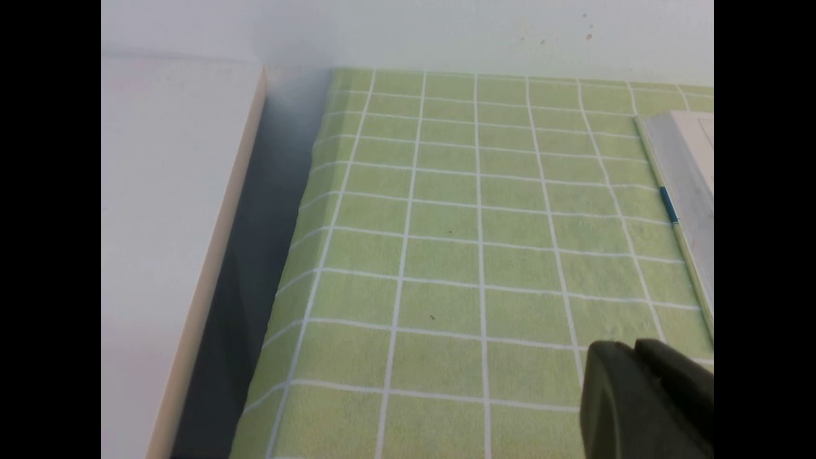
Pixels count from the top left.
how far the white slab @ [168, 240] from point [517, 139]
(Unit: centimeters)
29.3
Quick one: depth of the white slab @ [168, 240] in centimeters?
38.6
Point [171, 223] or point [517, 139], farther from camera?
point [517, 139]
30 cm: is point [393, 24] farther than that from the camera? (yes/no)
Yes.
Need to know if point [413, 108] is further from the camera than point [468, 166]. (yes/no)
Yes.
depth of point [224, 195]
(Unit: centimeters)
42.8
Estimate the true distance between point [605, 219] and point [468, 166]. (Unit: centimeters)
11.3
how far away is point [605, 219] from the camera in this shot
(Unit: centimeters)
41.6
